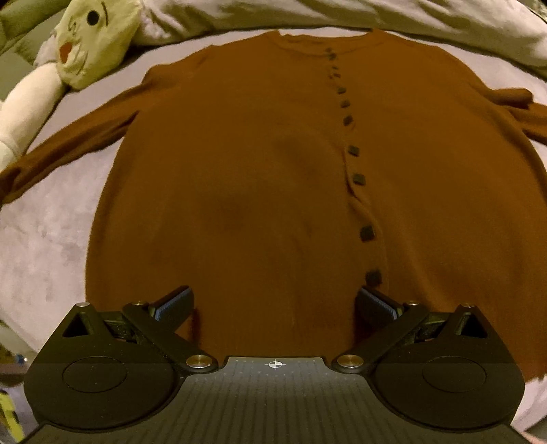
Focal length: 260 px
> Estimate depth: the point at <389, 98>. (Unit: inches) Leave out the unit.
9.1
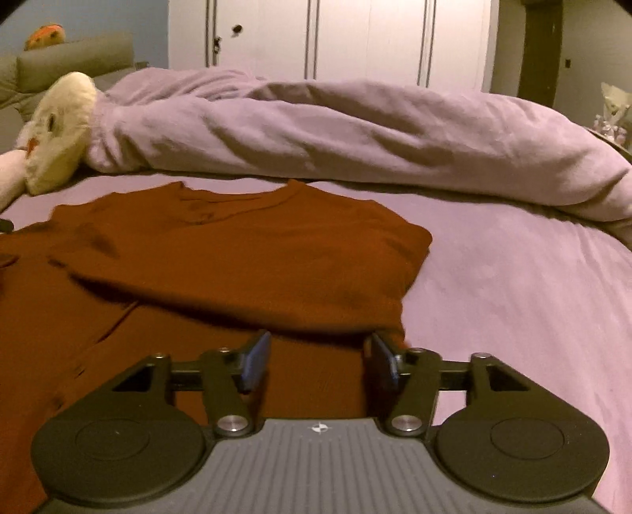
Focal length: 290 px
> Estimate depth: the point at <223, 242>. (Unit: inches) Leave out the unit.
10.9
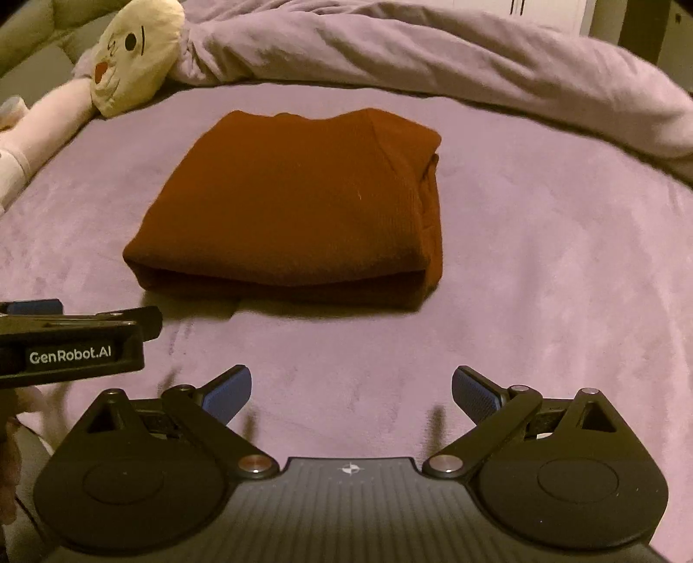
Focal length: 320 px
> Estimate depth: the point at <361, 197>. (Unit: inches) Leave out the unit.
7.7
